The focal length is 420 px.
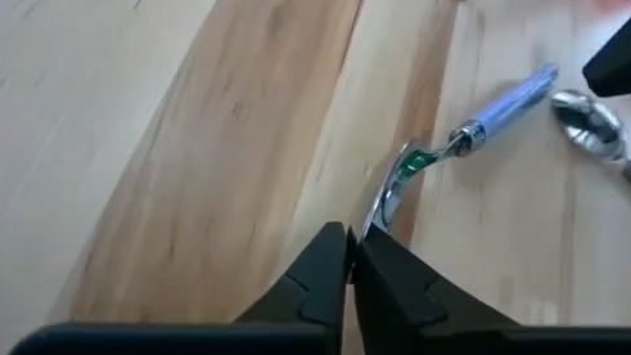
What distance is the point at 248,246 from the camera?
105mm

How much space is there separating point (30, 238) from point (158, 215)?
25 mm

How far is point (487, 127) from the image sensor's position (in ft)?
0.504

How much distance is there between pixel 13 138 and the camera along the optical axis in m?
0.082

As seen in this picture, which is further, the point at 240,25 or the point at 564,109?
the point at 564,109

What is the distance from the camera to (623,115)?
9.96 inches

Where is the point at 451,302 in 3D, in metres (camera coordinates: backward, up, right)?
(-0.065, -0.019, 0.021)

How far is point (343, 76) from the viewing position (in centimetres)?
13.4

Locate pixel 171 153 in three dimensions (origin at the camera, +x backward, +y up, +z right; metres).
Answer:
(-0.099, 0.006, -0.034)

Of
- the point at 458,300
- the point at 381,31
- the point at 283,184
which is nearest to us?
the point at 458,300

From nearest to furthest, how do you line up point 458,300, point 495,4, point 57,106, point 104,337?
point 104,337 → point 458,300 → point 57,106 → point 495,4

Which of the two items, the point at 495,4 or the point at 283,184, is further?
the point at 495,4

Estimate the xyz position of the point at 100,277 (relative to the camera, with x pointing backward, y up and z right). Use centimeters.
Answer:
(-8.6, -2.1, -4.4)

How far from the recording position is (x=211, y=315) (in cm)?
9.7

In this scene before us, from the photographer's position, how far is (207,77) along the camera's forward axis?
107 mm

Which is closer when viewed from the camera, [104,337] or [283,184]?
[104,337]

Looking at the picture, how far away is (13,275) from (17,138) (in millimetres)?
27

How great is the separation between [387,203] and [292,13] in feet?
0.215

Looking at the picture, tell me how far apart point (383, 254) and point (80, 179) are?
0.214 feet

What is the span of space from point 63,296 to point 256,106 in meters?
0.063

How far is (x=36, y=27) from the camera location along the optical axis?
0.287ft

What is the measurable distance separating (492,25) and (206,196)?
0.159 meters

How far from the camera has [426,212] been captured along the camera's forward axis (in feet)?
0.467
